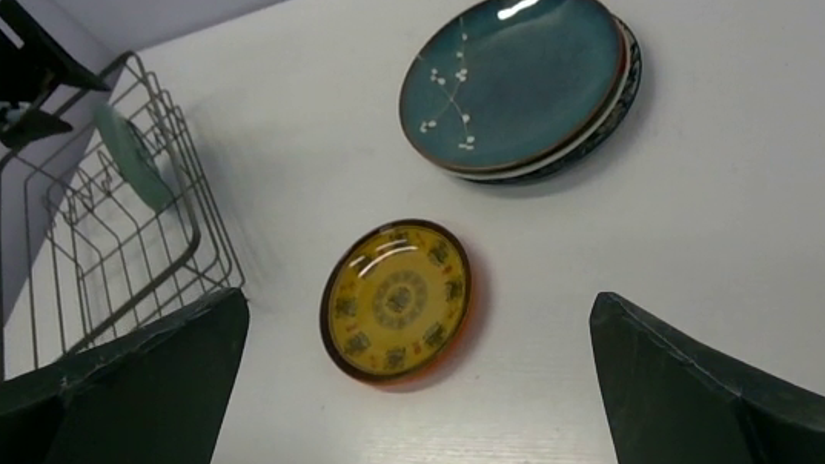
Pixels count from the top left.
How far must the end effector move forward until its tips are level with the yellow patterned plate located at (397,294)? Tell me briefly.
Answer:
The yellow patterned plate located at (397,294): 8.8in.
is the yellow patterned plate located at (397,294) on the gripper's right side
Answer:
No.
